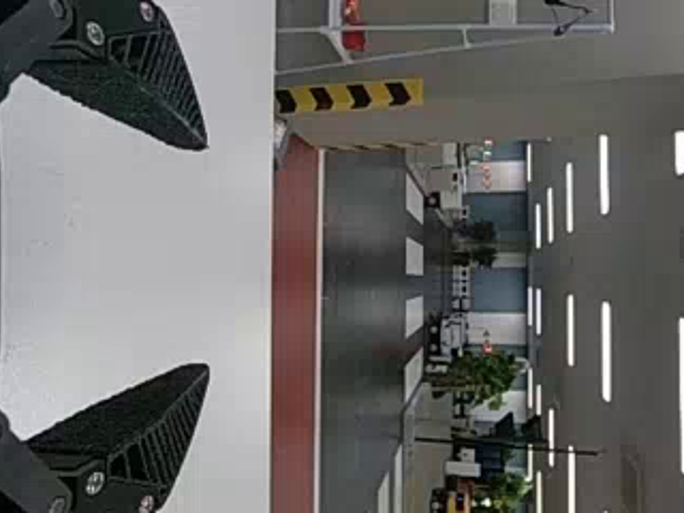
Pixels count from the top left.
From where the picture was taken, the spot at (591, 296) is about 261.4 inches away.
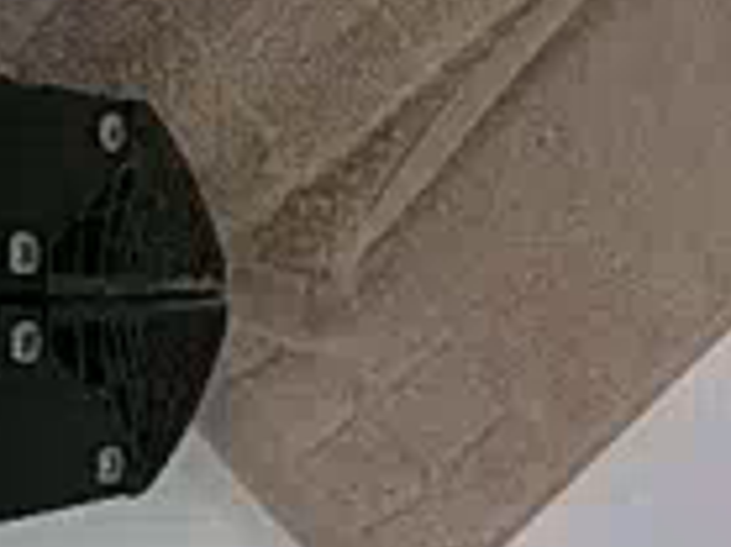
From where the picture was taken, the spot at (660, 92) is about 12.3 inches away.
